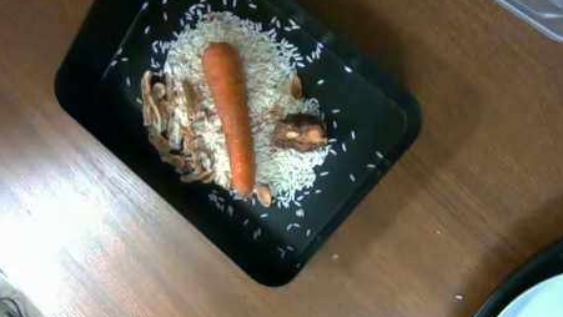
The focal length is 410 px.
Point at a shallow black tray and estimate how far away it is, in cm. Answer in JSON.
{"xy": [380, 110], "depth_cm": 32.3}
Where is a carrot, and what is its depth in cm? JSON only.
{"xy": [225, 75], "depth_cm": 32.0}
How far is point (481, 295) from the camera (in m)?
0.329
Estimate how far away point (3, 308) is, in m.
1.642
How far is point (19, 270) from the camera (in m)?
0.447
